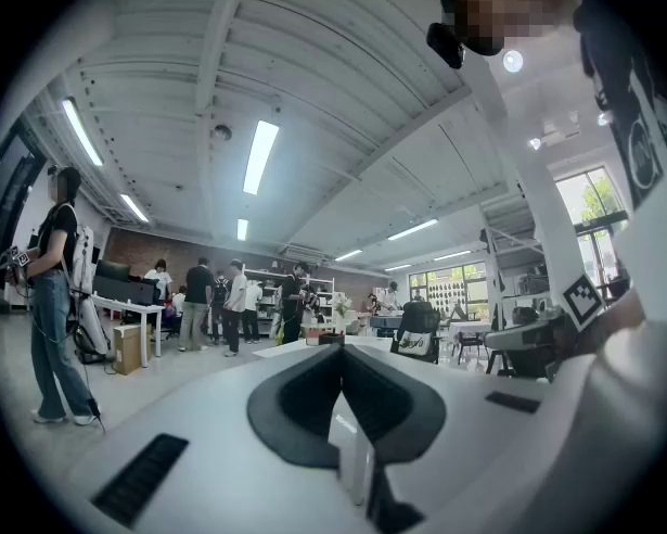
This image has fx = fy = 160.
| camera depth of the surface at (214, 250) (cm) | 426.6 |
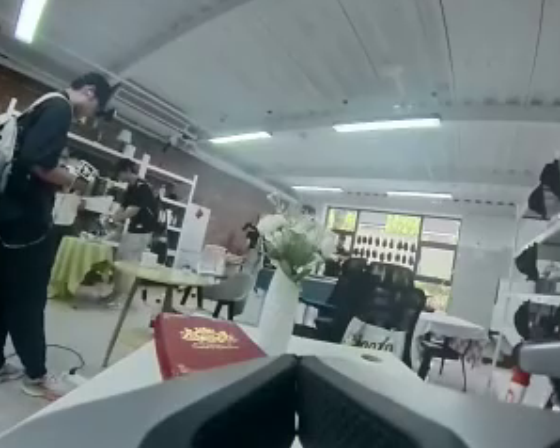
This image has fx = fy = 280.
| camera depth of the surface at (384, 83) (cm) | 273.0 |
